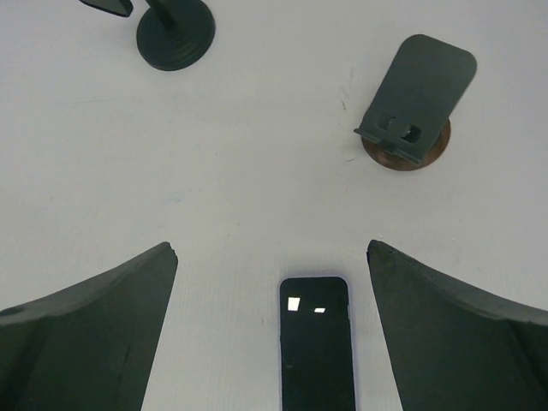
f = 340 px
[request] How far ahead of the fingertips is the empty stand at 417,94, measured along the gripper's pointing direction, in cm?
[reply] 18.9 centimetres.
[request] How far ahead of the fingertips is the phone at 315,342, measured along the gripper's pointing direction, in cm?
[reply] 2.6 centimetres.
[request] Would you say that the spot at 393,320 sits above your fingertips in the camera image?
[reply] Nope.
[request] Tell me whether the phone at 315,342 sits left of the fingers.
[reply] Nope.
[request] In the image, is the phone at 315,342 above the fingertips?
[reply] Nope.
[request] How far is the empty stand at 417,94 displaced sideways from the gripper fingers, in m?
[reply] Right 0.129 metres.
